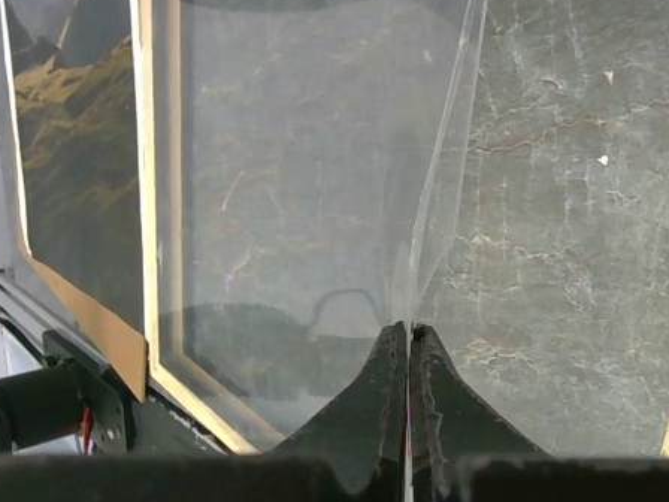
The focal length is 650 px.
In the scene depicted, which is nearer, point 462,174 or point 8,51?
point 462,174

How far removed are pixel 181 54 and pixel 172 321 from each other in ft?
0.548

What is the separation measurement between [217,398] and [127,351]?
0.157 metres

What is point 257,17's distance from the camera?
314 mm

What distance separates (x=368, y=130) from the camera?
0.263 m

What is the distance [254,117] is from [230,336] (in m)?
0.128

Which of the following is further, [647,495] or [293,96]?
[293,96]

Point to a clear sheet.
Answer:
(309, 130)

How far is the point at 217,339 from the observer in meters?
0.394

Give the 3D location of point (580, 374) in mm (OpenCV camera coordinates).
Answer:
(79, 40, 199)

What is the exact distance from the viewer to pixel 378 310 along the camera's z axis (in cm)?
27.0

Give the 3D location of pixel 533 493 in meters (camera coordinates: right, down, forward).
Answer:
(0.010, 0.012, 0.031)

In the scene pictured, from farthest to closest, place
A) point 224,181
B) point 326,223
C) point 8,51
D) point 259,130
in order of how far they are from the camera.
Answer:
point 8,51, point 224,181, point 259,130, point 326,223

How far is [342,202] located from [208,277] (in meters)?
0.137

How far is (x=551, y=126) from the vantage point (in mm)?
196

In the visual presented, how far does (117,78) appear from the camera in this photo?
17.68 inches

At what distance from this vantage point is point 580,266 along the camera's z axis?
19.4 centimetres

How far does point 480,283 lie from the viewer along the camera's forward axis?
228 millimetres
